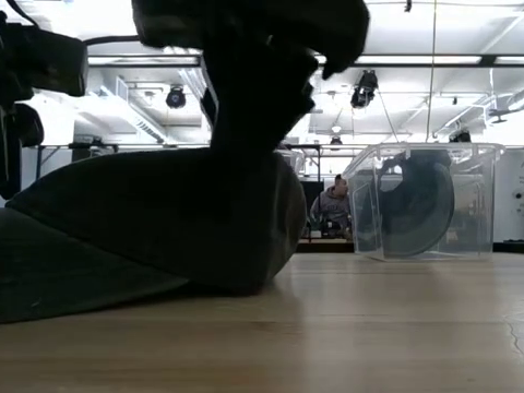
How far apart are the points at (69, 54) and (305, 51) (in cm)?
22.8
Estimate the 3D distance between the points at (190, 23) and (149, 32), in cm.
3.0
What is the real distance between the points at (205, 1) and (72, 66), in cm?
17.4
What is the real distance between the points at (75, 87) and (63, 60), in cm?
4.2
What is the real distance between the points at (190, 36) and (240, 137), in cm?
8.6
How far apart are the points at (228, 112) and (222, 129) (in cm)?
0.9
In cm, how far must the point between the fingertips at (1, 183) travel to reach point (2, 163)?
2.3
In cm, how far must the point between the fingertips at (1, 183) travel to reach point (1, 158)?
2.6
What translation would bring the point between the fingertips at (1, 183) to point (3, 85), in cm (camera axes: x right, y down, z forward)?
1.2, -7.0, -1.3
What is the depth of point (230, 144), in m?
0.190
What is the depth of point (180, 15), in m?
0.201
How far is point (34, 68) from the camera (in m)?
0.303
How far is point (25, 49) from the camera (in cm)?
28.3
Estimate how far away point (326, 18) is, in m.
0.140
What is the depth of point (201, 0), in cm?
19.5
